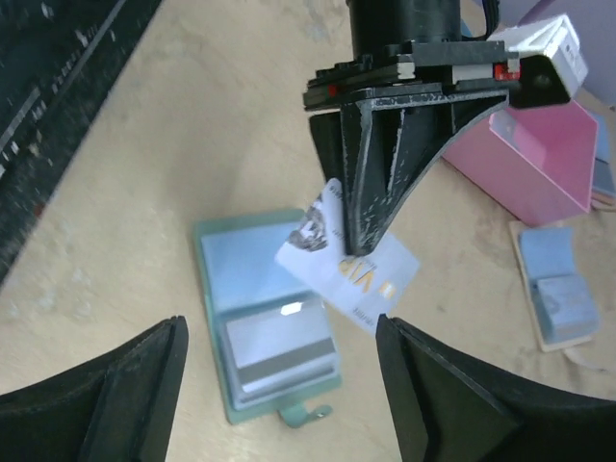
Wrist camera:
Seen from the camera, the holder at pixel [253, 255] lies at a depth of 34.3 centimetres.
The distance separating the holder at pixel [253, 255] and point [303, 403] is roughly 13.0 centimetres.
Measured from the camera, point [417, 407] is 10.3 centimetres away.
